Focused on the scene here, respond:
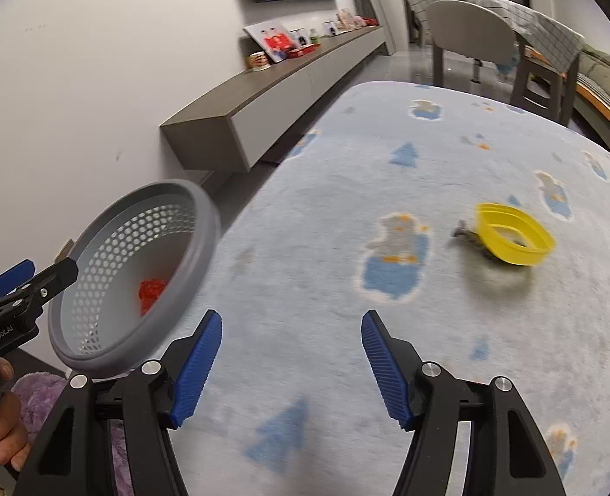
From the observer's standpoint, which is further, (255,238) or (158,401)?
(255,238)

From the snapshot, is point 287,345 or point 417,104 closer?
point 287,345

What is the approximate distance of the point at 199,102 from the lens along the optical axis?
0.797 m

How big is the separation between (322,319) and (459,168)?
0.227 m

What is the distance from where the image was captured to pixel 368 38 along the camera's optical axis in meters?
1.620

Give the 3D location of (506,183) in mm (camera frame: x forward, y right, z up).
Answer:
(229, 229, 74)

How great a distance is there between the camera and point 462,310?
6.38 inches

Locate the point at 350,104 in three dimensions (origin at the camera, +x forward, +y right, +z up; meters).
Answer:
(0.394, 0.078, 0.241)

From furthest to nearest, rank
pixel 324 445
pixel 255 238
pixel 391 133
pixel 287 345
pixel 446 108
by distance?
pixel 446 108
pixel 391 133
pixel 255 238
pixel 287 345
pixel 324 445

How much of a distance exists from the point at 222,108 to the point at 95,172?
1.414ft

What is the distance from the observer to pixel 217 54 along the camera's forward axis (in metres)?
0.842

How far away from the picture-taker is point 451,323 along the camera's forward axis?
0.519 feet

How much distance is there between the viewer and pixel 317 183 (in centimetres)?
27.2

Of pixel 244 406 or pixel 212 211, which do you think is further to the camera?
pixel 212 211

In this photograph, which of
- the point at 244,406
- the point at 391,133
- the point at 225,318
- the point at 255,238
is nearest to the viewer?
the point at 244,406

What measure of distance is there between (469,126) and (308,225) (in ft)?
0.991

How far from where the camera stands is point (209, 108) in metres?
0.711

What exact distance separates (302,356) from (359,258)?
0.087 m

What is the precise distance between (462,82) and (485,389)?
8.720 feet

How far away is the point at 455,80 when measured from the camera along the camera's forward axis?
1753mm

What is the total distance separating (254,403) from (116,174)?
0.811m

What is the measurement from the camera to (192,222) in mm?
349

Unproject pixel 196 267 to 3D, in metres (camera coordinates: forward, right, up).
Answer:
(0.209, -0.091, -0.017)
